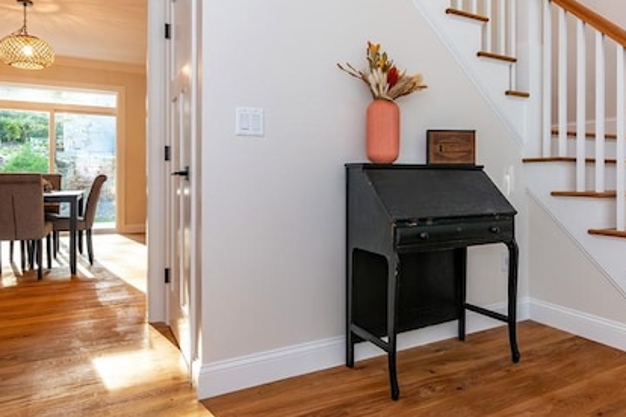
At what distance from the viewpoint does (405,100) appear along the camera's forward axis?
7.77 feet

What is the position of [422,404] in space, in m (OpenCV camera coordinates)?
(0.42, 0.74, 1.88)

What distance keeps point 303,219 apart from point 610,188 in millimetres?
1920

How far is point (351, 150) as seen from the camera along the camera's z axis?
225cm

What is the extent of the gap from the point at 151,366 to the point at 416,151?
1.62m

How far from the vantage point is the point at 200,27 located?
6.57 ft

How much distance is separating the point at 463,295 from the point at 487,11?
1.63 meters

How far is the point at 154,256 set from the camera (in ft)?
10.2

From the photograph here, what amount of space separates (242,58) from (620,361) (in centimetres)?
217

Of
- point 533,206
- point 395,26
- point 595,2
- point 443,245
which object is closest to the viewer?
point 443,245

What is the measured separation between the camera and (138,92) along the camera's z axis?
811cm

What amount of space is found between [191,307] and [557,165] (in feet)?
6.70

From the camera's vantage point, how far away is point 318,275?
2.24 meters

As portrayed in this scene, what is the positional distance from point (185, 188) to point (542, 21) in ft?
7.47

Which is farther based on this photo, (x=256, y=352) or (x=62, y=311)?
(x=62, y=311)

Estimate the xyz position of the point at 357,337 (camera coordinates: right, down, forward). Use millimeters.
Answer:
(214, 589, 2286)

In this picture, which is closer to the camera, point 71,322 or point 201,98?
point 201,98

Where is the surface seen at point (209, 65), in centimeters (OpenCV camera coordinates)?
(-41, -57, 195)

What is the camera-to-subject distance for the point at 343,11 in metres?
2.20

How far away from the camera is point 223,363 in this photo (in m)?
2.07

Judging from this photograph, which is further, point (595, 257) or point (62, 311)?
point (62, 311)

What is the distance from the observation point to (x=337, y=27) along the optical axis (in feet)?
7.18

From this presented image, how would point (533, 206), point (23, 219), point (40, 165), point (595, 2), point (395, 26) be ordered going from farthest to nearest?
1. point (40, 165)
2. point (23, 219)
3. point (595, 2)
4. point (533, 206)
5. point (395, 26)
